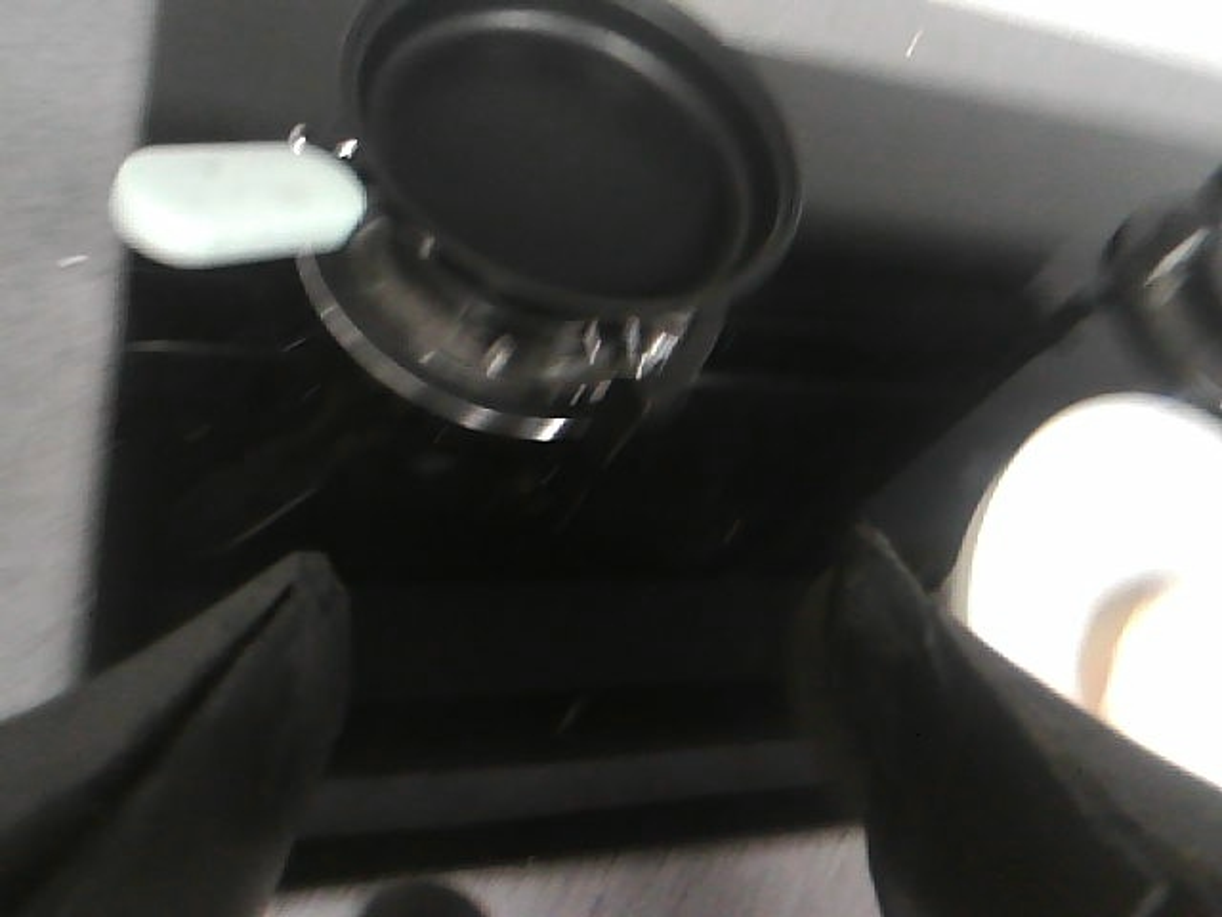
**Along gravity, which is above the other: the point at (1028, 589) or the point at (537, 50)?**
The point at (537, 50).

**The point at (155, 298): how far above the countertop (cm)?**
0.0 cm.

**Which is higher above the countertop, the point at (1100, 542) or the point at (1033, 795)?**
The point at (1033, 795).

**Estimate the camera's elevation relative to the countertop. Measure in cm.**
30.7 cm.

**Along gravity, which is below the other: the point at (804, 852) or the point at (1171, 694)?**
The point at (804, 852).

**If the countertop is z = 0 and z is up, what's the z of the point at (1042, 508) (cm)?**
5.8 cm.

